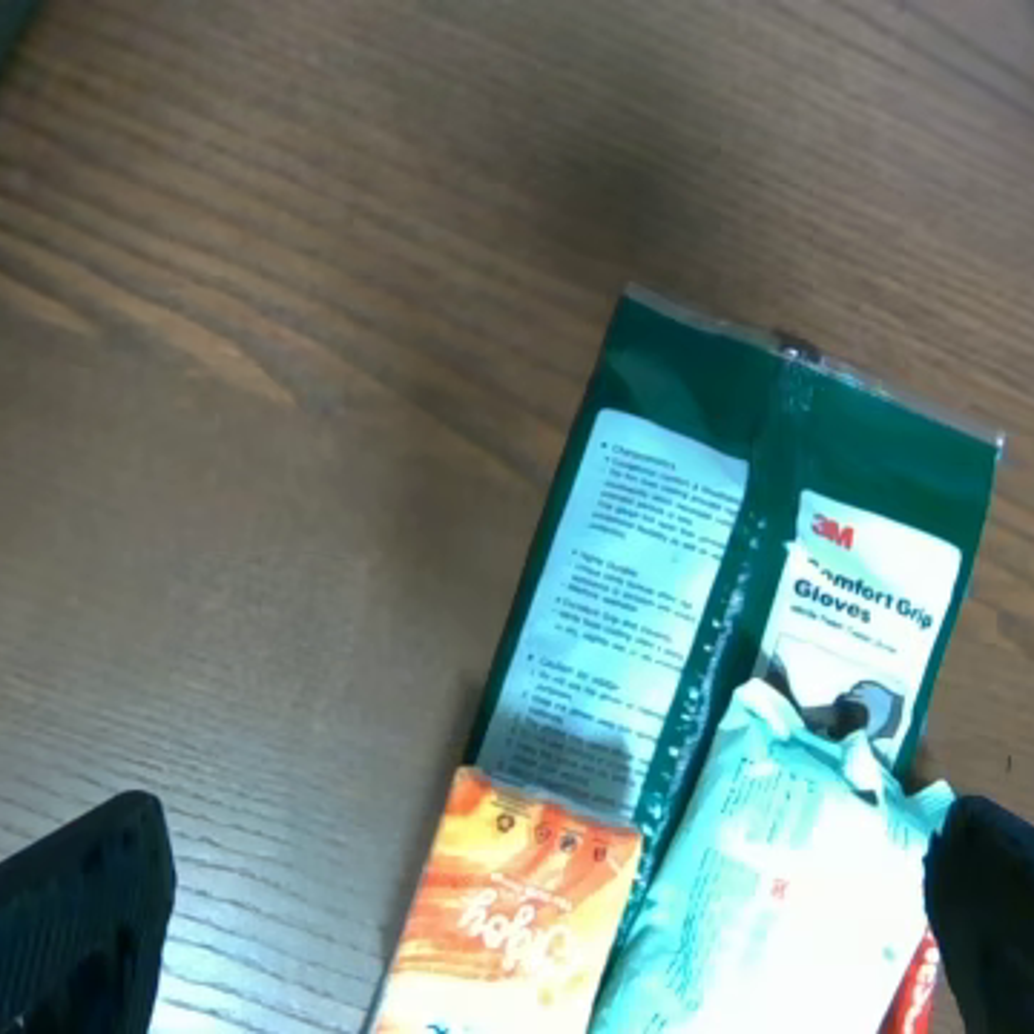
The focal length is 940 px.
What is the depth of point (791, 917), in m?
0.245
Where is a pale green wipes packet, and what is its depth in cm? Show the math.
Location: (782, 914)
Edge pixels: (667, 851), (908, 959)
Apparent size = √((908 − 667)² + (959 − 851)²) = 264 px
True size ≈ 7.3 cm
Depth = focal length × true size ÷ apparent size = 940 × 7.3 ÷ 264 = 26.0 cm
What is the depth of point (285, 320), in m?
0.282
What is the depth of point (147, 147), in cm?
28.1
